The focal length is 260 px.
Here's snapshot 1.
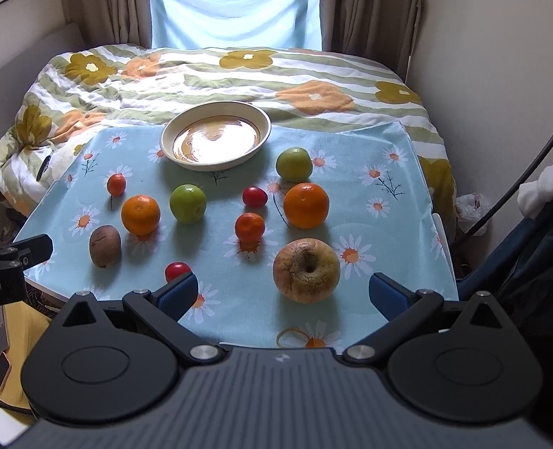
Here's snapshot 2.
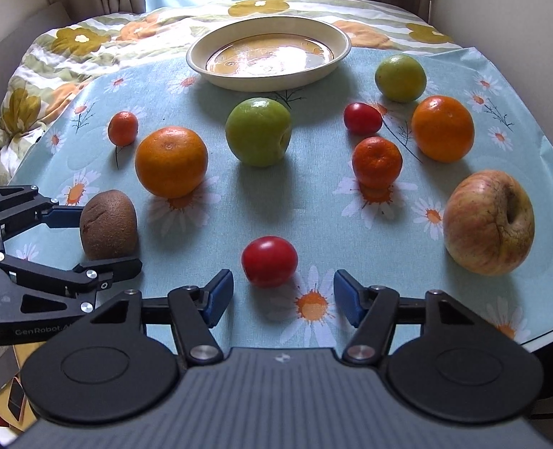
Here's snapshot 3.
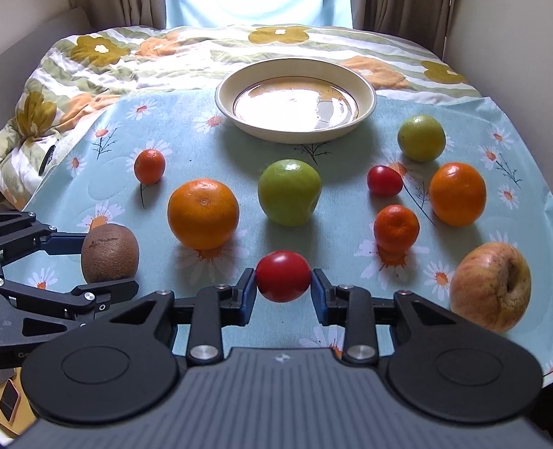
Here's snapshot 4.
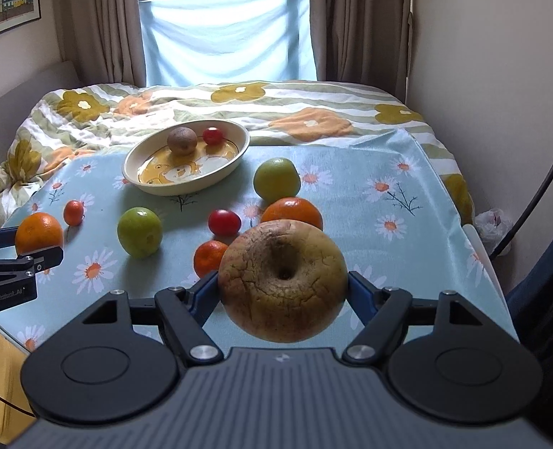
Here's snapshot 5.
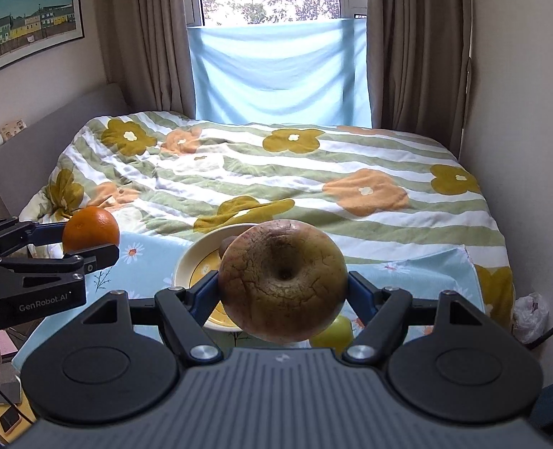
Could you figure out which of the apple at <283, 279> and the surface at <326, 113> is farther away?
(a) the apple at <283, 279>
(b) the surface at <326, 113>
b
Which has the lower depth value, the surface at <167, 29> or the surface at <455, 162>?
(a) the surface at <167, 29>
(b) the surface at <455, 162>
b
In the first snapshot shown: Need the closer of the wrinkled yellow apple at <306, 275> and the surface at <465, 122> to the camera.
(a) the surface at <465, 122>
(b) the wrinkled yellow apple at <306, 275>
b
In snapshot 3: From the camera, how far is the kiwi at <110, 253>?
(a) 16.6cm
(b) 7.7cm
a
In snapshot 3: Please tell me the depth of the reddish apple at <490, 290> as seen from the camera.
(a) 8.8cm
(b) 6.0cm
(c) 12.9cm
c
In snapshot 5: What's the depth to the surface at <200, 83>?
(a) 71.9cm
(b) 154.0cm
b
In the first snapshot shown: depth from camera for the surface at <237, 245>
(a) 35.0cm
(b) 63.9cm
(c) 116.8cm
a
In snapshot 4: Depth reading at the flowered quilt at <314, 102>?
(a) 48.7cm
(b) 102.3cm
b
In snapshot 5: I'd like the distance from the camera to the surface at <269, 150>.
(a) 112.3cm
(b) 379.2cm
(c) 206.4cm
a
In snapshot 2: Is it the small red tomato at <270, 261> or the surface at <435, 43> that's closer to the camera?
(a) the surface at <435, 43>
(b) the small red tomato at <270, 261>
b
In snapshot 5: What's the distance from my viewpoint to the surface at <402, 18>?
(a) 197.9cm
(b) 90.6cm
b
